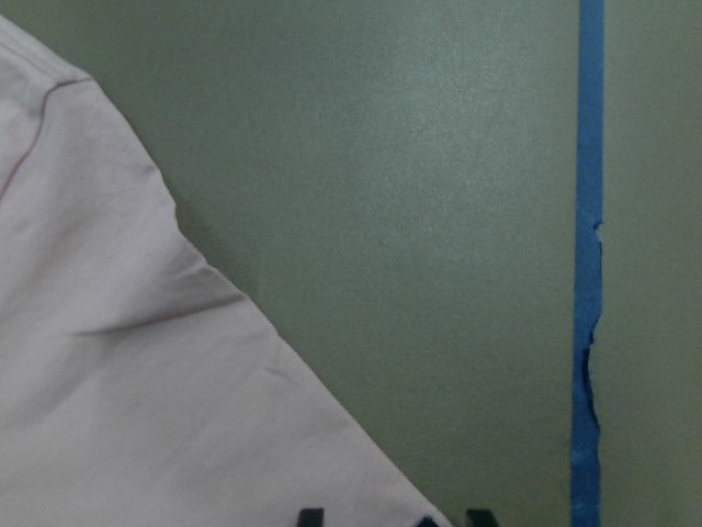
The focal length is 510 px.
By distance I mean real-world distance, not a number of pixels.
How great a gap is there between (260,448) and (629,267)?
0.14 metres

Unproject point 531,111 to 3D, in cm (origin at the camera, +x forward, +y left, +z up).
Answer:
(19.6, -6.9, 5.8)

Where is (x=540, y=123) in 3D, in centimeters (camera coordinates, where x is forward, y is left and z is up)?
(19.5, -7.2, 5.3)

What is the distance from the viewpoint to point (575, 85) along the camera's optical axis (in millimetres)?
198

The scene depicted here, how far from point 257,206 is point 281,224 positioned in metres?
0.01

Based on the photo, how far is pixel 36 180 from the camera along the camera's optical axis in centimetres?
18.3

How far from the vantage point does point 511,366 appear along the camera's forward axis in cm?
17.7

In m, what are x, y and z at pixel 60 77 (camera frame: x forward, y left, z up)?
(0.189, 0.109, 0.069)

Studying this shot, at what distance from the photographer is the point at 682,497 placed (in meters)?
0.17

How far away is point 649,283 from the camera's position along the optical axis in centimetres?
18.3

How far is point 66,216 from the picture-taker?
18.3 cm

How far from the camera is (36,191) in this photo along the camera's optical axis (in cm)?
18.2

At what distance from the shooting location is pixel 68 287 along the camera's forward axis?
17.7cm

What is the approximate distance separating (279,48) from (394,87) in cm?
4.8

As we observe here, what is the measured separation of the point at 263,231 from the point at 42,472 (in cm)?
10.8

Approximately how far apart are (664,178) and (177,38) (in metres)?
0.20

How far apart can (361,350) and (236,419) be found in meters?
0.05

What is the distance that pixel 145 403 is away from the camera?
6.74 inches
